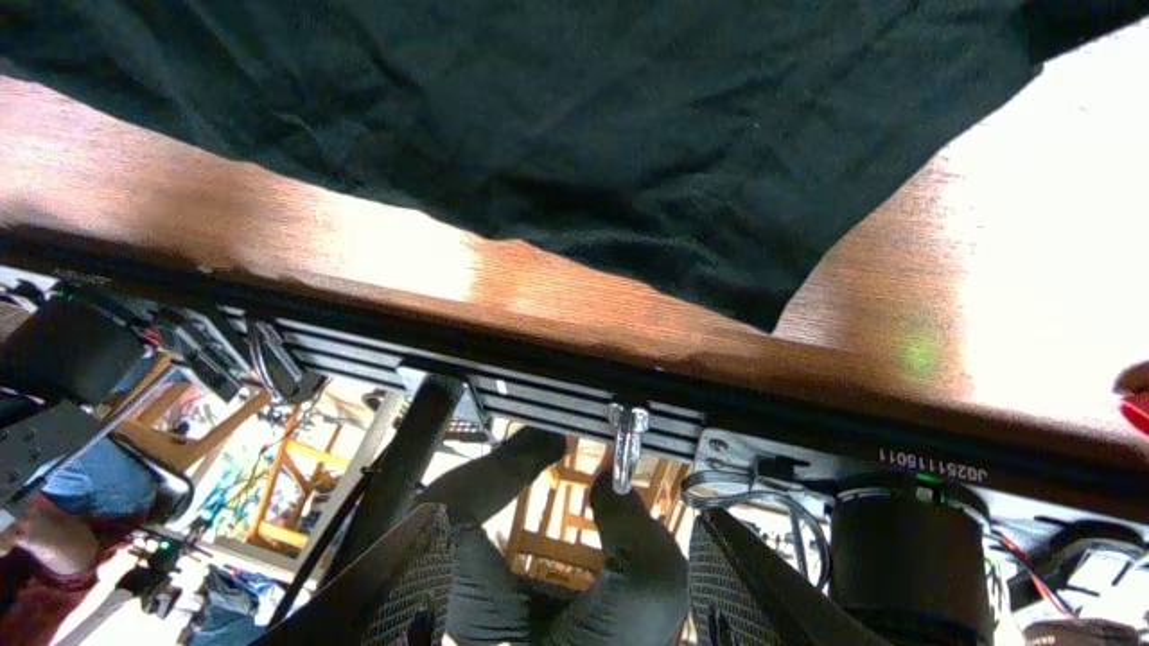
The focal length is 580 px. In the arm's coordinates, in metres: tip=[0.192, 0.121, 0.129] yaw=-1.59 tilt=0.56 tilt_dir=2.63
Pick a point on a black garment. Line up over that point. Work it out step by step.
Black garment: at (672, 137)
Going straight down, the gripper lands at: (703, 88)
Error right in the picture ≈ -0.007 m
Error up in the picture ≈ -0.019 m
Picture right, in the arm's axes = (cos(yaw), sin(yaw)) = (cos(-1.59), sin(-1.59)) = (-0.019, -1.000)
Picture up, in the arm's axes = (-sin(yaw), cos(yaw)) = (1.000, -0.019)
Move = error right * picture right + error up * picture up = -0.007 * (-0.019, -1.000) + (-0.019) * (1.000, -0.019) = (-0.019, 0.007) m
Target = tip + move = (0.192, 0.121) + (-0.019, 0.007) = (0.173, 0.128) m
Length of the move = sqrt((-0.019)^2 + 0.007^2) = 0.02025 m
Already lined up (within 0.02 m)? 0.02025 >= 0.02, so no
